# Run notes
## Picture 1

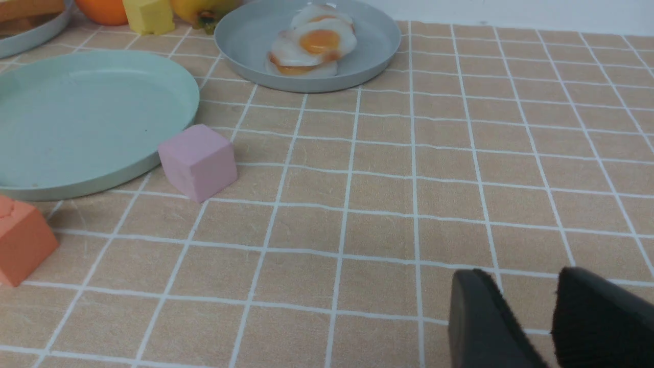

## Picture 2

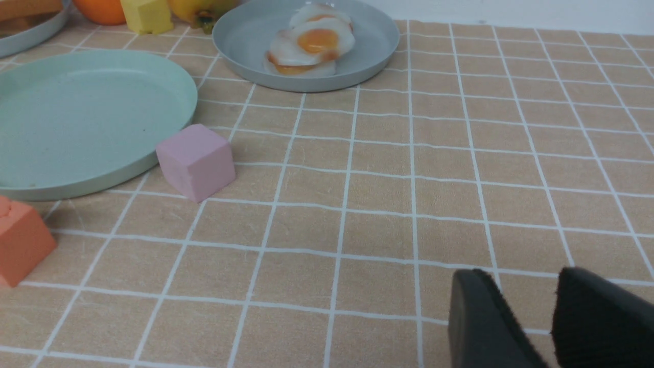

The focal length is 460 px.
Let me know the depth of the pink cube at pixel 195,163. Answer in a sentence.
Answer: Measured from the camera, the pink cube at pixel 195,163 is 30.1 cm away.
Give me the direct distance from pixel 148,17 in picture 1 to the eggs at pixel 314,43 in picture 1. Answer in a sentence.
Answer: Measured in 3D, the distance from pixel 148,17 in picture 1 to the eggs at pixel 314,43 in picture 1 is 19.0 cm.
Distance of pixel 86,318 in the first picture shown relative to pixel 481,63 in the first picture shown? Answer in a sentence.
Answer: The estimated distance from pixel 86,318 in the first picture shown to pixel 481,63 in the first picture shown is 41.1 cm.
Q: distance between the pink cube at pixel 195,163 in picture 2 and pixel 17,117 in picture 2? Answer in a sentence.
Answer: The 3D distance between the pink cube at pixel 195,163 in picture 2 and pixel 17,117 in picture 2 comes to 19.8 cm.
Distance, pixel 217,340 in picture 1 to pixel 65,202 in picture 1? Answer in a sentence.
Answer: Taking depth into account, pixel 217,340 in picture 1 and pixel 65,202 in picture 1 are 16.1 cm apart.
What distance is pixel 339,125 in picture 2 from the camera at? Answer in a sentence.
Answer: The image puts pixel 339,125 in picture 2 at a depth of 39.2 cm.
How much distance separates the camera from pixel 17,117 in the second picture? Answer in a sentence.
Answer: Looking through the camera, pixel 17,117 in the second picture is about 38.6 cm away.
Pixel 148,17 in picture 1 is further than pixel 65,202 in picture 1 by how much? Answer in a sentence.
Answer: The extra depth of pixel 148,17 in picture 1 over pixel 65,202 in picture 1 is 17.2 cm.
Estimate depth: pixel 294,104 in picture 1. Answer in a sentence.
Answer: Measured from the camera, pixel 294,104 in picture 1 is 41.7 cm away.
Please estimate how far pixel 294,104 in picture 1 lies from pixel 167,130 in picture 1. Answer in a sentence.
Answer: Measured point to point, pixel 294,104 in picture 1 and pixel 167,130 in picture 1 are 11.1 cm apart.
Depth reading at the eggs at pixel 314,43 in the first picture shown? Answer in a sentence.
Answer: The depth at the eggs at pixel 314,43 in the first picture shown is 44.4 cm.
